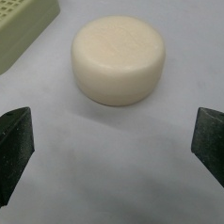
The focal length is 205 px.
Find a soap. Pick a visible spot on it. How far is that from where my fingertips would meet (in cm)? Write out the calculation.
Where the fingertips would meet: pixel (111, 122), depth ~ 11.2 cm
Soap: pixel (118, 58), depth ~ 12.6 cm
Ahead = object depth - fingertip depth = 12.6 - 11.2 = 1.4 cm
Right of the fingertips ~ 0.5 cm
Down from the fingertips ~ -3.9 cm
Total distance = sqrt(ahead**2 + right**2 + down**2) = sqrt(1.4**2 + 0.5**2 + (-3.9)**2) = 4.2 cm
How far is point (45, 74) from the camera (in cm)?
17.1
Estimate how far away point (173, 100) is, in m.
0.15
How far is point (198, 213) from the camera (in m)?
0.11
